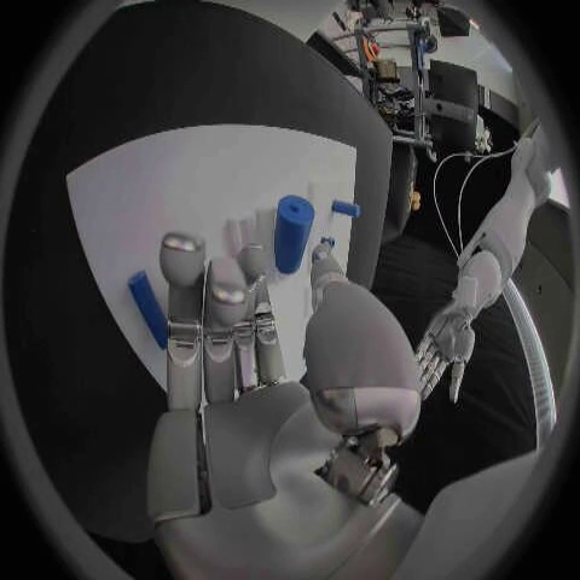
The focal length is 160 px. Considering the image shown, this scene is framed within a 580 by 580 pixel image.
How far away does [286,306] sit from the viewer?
23.2 cm

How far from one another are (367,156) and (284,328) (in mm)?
375

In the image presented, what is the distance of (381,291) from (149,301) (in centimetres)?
181.7

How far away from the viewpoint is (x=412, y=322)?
1.213 meters

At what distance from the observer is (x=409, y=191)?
112.6 cm

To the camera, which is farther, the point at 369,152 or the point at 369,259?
the point at 369,259

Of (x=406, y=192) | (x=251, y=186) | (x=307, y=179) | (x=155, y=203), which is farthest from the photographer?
(x=406, y=192)

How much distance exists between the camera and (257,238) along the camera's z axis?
16.2cm

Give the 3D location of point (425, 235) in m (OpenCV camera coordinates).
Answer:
(2.867, -0.887, 2.531)

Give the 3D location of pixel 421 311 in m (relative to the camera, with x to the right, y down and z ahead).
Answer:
(1.361, 0.176, 1.300)

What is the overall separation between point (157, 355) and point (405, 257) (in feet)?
9.220

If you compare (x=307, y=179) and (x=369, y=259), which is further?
(x=369, y=259)

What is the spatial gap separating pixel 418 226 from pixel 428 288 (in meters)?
1.725

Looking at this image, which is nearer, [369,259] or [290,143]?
[290,143]

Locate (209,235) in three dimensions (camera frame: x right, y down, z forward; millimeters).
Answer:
(-63, -36, 125)

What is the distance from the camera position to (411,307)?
134.6cm

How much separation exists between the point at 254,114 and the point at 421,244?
11.806 feet

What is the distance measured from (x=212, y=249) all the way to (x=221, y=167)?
56 mm

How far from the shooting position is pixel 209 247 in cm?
12.6

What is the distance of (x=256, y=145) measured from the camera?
0.422 feet

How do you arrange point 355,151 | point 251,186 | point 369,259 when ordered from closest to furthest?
point 251,186 < point 355,151 < point 369,259

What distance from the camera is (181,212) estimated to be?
10.3cm

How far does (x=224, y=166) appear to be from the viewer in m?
0.115
